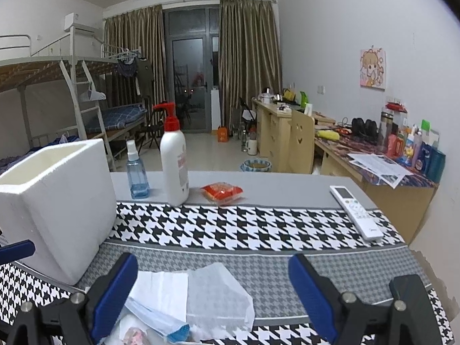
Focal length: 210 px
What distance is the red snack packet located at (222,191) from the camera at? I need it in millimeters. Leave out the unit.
410
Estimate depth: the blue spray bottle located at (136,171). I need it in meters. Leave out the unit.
0.414
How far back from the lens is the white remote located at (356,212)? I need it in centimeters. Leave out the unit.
34.1
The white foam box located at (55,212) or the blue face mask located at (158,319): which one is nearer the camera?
blue face mask
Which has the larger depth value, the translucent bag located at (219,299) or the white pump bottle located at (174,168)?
white pump bottle
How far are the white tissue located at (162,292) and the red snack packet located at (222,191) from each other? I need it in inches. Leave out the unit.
9.2
